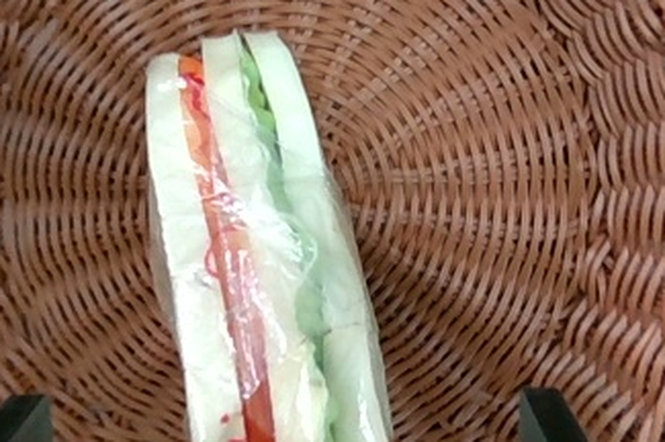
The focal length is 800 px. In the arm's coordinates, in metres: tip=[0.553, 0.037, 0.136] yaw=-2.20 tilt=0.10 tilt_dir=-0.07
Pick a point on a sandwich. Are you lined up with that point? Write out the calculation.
Sandwich: at (262, 285)
Where the gripper would land: (297, 312)
Gap right in the image ≈ -0.010 m
Gap up in the image ≈ 0.005 m
Image right, in the arm's axes = (cos(yaw), sin(yaw)) = (cos(-2.20), sin(-2.20)) = (-0.589, -0.808)
Image up, in the arm's axes = (-sin(yaw), cos(yaw)) = (0.808, -0.589)
Move = gap right × image right + gap up × image up = -0.010 × (-0.589, -0.808) + 0.005 × (0.808, -0.589) = (0.010, 0.005) m
Target = tip + move = (0.553, 0.037) + (0.010, 0.005) = (0.563, 0.042) m
Distance to move = √(0.010² + 0.005²) = 0.011 m
Lined up (within 0.02 m)? 0.011 < 0.02, so yes
